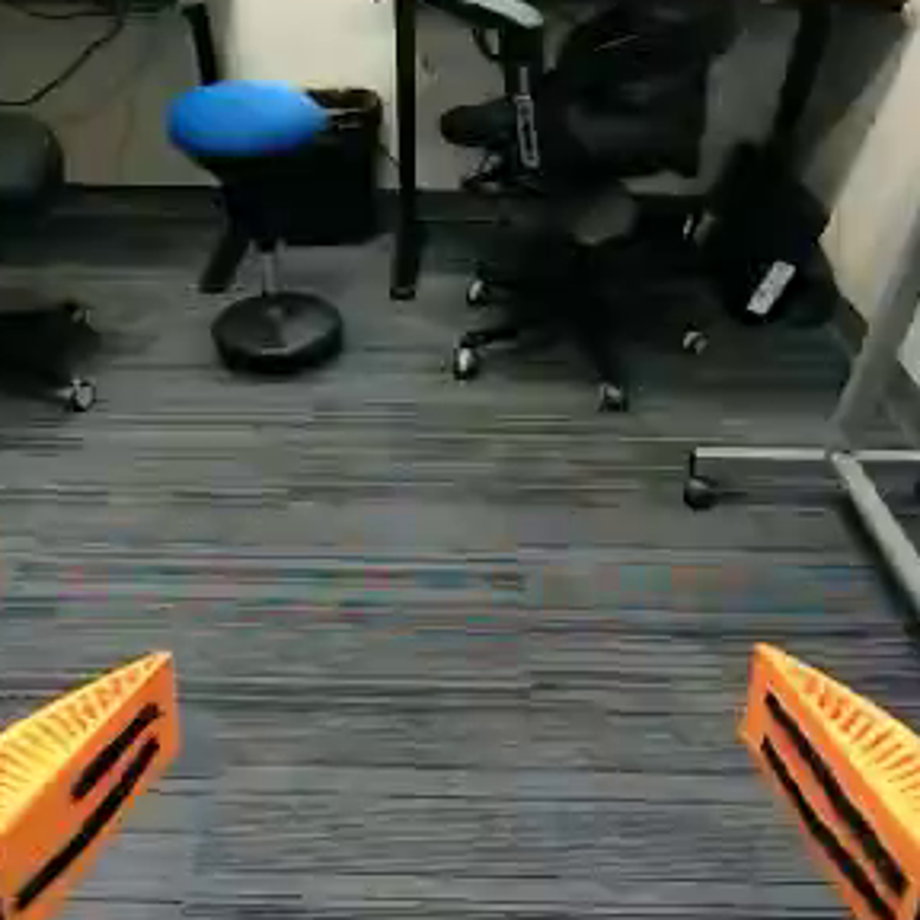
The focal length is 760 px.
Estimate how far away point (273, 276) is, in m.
1.821
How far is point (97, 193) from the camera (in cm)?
258.2
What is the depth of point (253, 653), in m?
1.212
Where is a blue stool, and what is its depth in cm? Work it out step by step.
Position in the image: (247, 129)
Endpoints: (248, 85), (266, 372)
Apparent size = sqrt((266 - 248)^2 + (372 - 85)^2) = 288 px
True size: about 60.6 cm
Distance from the camera = focal length * true size / apparent size = 760 * 60.6 / 288 = 159.9 cm
